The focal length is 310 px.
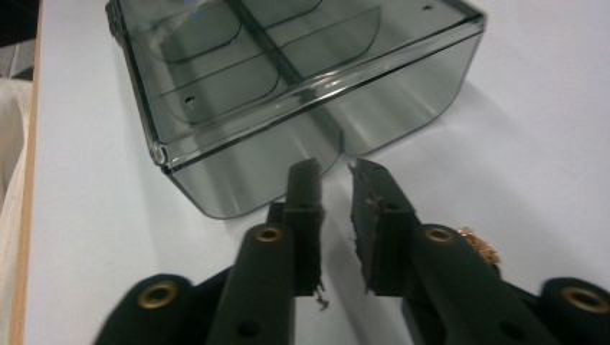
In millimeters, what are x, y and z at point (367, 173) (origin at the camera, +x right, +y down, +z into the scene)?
(19, 0, 91)

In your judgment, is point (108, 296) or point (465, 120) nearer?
point (108, 296)

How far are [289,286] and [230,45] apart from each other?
17.8 cm

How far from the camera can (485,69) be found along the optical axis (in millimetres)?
164

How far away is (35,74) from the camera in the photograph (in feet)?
0.71

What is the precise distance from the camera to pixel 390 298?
0.355 ft

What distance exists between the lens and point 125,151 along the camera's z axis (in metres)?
0.16

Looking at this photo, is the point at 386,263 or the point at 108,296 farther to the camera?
the point at 108,296

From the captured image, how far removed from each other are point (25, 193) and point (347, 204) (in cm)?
16.8

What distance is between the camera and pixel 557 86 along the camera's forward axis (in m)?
0.15

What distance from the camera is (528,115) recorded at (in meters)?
0.14

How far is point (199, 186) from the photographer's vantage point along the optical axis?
0.10m

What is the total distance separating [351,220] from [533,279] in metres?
0.07

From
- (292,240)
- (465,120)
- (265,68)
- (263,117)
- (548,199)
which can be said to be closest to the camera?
(292,240)

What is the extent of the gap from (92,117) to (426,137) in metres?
0.18

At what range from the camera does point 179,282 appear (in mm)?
63

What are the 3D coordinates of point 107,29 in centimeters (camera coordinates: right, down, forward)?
(-15.0, -11.0, 23.6)
